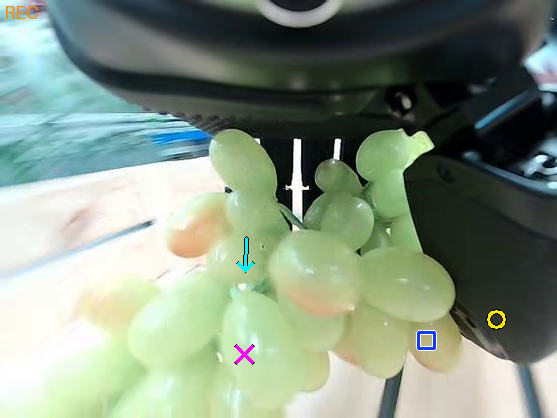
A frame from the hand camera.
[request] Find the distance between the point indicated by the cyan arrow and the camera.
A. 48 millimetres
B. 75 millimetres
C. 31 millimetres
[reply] B. 75 millimetres
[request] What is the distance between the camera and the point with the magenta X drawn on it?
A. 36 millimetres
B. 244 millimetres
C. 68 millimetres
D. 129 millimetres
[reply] C. 68 millimetres
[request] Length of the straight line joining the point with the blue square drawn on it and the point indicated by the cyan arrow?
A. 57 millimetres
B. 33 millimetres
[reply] A. 57 millimetres
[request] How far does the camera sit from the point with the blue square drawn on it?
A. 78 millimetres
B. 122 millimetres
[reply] A. 78 millimetres
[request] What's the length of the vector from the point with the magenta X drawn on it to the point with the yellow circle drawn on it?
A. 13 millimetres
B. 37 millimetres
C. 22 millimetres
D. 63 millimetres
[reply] D. 63 millimetres
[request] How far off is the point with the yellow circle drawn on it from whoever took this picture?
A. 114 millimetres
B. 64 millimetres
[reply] B. 64 millimetres
